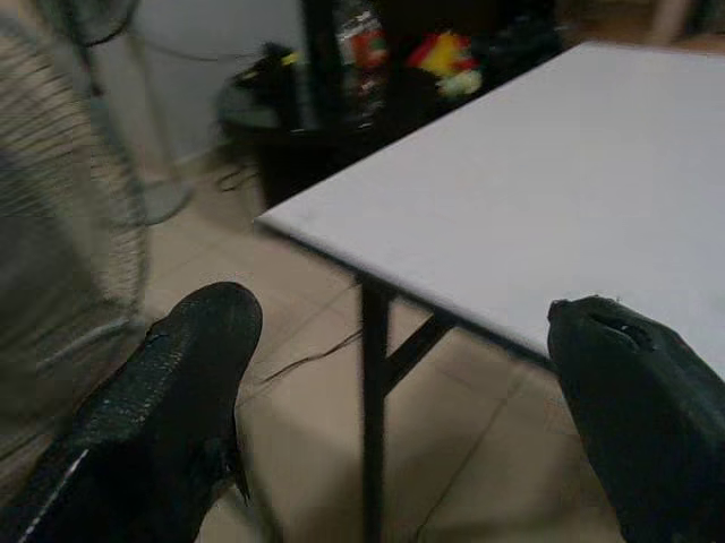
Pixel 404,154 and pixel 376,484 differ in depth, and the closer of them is pixel 404,154.
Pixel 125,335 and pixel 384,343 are 38.5 centimetres apart.
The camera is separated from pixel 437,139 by 50.1 centimetres.
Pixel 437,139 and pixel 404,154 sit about 5.1 centimetres from each other.
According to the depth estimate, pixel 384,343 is 45.0 centimetres from the camera.
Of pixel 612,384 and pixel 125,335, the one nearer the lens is pixel 612,384.
